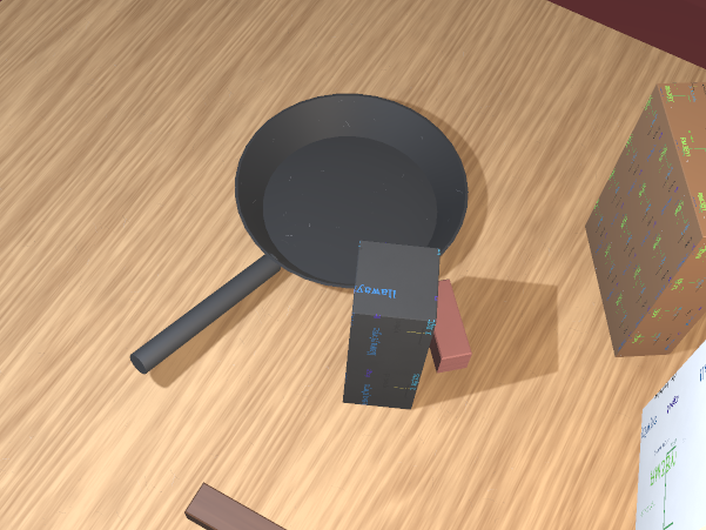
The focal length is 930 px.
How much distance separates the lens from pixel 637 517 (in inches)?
33.28

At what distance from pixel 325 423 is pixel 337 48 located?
1.523ft

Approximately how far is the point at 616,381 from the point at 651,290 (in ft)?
0.412

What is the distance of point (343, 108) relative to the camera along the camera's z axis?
3.354 ft

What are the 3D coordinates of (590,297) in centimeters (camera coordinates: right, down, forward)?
(24.4, 3.4, 95.9)

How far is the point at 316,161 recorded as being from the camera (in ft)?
3.348

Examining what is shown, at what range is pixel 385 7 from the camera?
1142 millimetres

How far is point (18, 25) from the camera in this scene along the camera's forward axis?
1.100 m

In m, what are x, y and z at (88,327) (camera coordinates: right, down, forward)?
(-0.259, 0.061, 0.916)

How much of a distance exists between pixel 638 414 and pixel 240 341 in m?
0.393

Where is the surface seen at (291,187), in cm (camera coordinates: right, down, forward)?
(-6.6, -8.3, 100.2)

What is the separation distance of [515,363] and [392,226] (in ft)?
0.634

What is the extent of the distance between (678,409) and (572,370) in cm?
14.1

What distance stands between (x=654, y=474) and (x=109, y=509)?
484mm

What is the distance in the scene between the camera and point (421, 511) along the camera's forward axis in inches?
33.19

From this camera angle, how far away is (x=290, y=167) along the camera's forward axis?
1.015m

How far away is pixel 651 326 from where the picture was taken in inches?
34.07

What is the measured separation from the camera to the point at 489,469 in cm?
86.5
